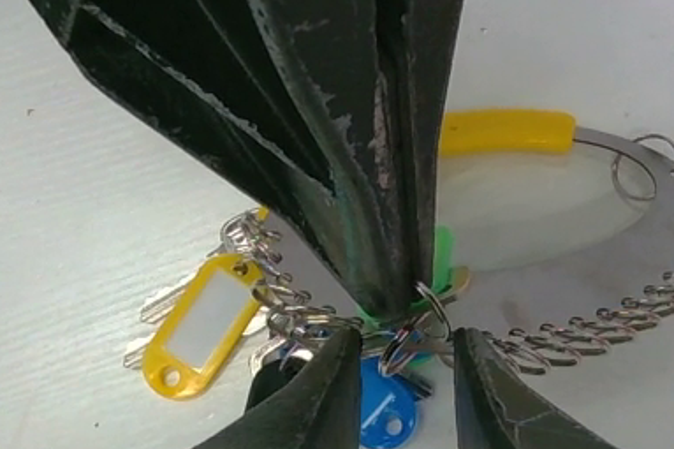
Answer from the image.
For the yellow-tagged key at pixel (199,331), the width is 0.023m.
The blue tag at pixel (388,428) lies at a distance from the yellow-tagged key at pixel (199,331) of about 0.066m.
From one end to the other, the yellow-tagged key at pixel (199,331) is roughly 0.047m.
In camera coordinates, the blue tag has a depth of 0.199m.
